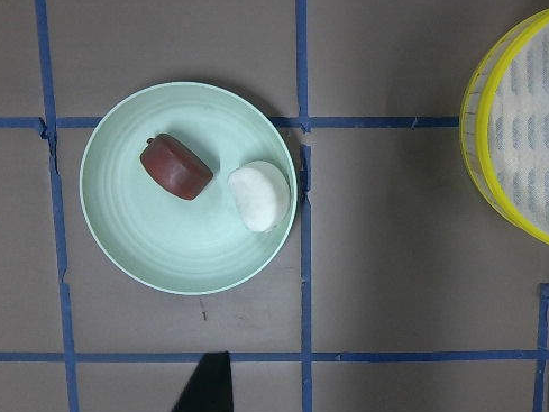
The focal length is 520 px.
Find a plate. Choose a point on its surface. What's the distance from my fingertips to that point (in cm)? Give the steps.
Where the fingertips would meet: pixel (386, 365), depth ≈ 16.0 cm
Plate: pixel (153, 232), depth ≈ 50.3 cm
Ahead = object depth - fingertip depth = 50.3 - 16.0 = 34.3 cm
Right of the fingertips ≈ -19.9 cm
Down from the fingertips ≈ -0.5 cm
Straight-line distance = sqrt(ahead^2 + right^2 + down^2) = sqrt(34.3^2 + (-19.9)^2 + (-0.5)^2) = 39.7 cm
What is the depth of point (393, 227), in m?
0.52
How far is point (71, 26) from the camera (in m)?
0.48
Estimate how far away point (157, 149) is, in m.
0.46
